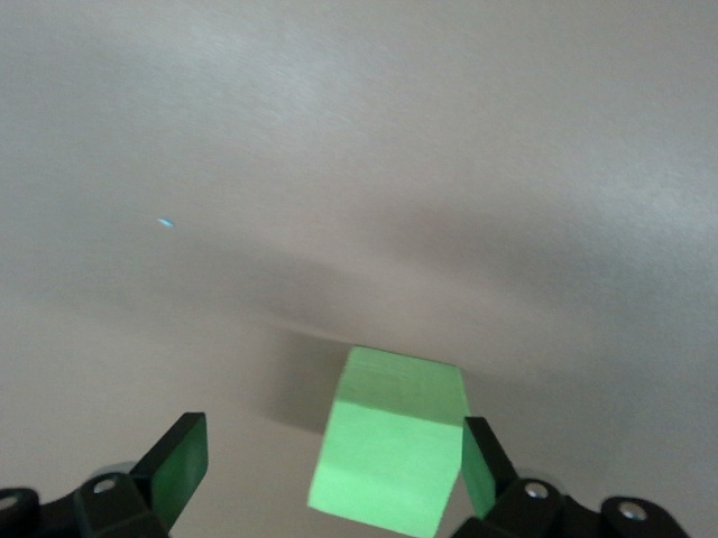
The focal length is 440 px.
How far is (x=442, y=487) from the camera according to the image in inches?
7.47

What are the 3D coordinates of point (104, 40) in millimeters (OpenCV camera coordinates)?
(-129, -116, 215)

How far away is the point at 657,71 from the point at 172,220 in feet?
0.810

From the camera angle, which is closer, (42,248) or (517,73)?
(517,73)

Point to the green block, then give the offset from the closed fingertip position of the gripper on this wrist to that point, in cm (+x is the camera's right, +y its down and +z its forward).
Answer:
(393, 442), offset (2.4, 1.0, 2.2)

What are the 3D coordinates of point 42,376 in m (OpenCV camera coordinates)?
(-0.201, 0.064, 0.270)

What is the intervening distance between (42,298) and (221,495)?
0.164m

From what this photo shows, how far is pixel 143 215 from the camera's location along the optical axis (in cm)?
23.6

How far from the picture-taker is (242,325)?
24.6 centimetres

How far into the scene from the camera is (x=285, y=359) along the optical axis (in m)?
0.249

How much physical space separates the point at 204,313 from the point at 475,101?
182mm

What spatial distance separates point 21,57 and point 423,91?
0.675ft

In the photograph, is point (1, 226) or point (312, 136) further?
point (1, 226)

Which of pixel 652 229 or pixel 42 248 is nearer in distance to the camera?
pixel 652 229

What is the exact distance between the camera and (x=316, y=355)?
9.69 inches

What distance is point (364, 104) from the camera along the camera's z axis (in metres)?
0.210

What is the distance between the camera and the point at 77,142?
23.0 centimetres

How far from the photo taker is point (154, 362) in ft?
0.849
